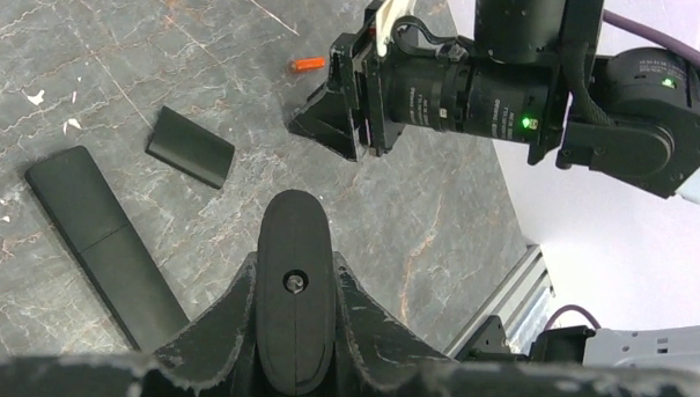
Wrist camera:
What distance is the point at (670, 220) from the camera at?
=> The depth is 70 centimeters.
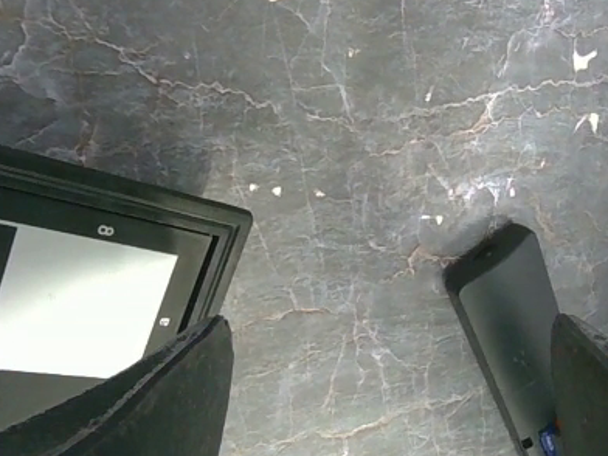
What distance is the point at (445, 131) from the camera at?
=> The depth is 21 centimeters.
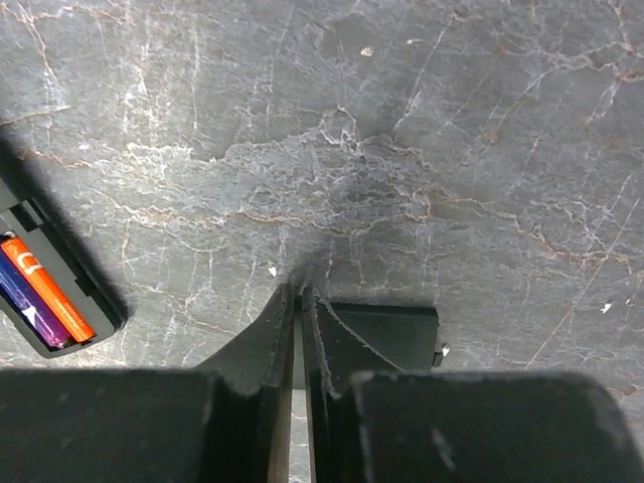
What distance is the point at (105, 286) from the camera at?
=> The depth is 15 centimeters.
